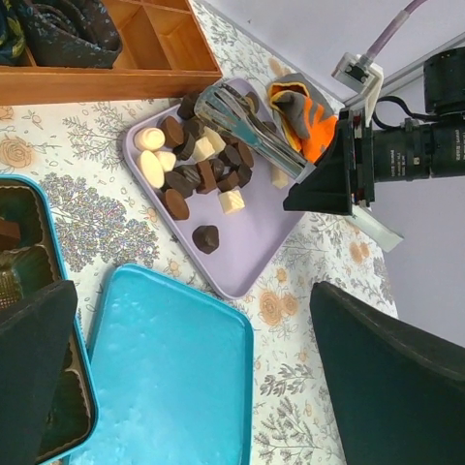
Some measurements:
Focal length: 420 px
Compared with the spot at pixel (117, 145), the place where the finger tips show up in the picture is lower.
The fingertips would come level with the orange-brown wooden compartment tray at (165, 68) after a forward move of 35.5 cm.
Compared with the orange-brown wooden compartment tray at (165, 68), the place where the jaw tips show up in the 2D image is lower.
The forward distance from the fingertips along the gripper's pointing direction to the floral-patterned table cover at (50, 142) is 22.3 cm.
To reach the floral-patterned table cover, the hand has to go left.
